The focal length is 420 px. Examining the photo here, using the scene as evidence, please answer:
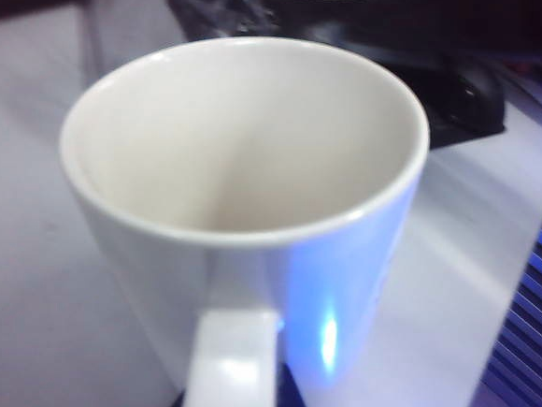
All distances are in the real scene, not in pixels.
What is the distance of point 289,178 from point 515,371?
3.563ft

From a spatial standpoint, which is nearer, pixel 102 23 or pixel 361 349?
pixel 361 349

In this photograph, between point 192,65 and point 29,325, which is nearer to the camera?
point 192,65

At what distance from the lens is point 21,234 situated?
0.646ft

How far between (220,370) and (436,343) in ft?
0.58

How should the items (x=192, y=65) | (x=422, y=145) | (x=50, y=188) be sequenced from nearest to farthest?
(x=422, y=145)
(x=192, y=65)
(x=50, y=188)

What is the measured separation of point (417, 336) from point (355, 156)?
13.2 centimetres

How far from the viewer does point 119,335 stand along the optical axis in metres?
0.18

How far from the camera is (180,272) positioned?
0.268 ft

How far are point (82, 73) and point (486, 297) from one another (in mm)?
282

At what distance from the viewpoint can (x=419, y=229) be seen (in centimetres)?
26.8

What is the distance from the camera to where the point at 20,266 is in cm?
18.8

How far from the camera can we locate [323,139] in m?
0.14

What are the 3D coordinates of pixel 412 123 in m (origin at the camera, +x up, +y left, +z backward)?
(0.020, -0.035, -0.103)

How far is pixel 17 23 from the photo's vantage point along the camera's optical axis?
0.920 feet

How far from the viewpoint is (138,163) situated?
126 mm

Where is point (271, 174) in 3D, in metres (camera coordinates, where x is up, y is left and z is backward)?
(0.011, 0.000, -0.159)

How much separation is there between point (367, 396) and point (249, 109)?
14.0cm

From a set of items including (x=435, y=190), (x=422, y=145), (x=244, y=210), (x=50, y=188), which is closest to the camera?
(x=422, y=145)

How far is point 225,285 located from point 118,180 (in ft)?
0.18

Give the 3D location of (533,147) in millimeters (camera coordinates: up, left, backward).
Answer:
(49, -231, -367)

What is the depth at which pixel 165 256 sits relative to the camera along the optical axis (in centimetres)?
7.8
